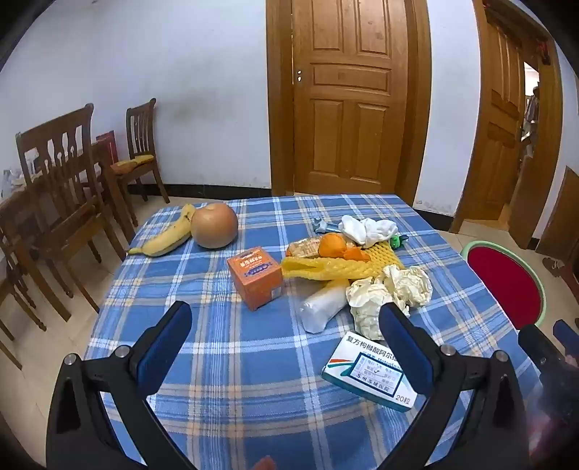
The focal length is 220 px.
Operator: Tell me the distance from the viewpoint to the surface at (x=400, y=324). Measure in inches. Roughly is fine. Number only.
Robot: 3
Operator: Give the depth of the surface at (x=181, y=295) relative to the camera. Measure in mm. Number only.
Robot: 246
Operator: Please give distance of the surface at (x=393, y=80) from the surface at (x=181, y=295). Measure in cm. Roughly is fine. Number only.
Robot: 158
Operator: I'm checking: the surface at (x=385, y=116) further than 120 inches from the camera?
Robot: nope
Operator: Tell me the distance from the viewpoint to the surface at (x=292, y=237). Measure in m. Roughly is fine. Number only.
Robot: 0.35
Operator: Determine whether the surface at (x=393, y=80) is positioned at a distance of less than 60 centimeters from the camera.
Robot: nope
